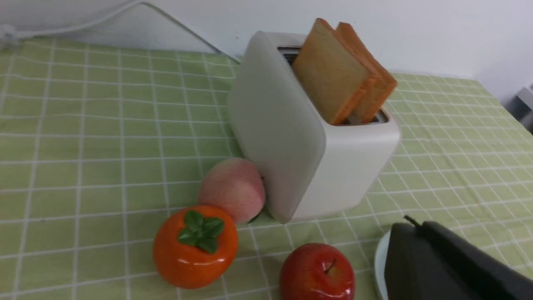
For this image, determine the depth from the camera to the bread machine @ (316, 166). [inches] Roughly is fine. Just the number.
15
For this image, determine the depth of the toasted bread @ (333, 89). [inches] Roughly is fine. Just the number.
16
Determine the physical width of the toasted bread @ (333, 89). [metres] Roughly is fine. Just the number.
0.07
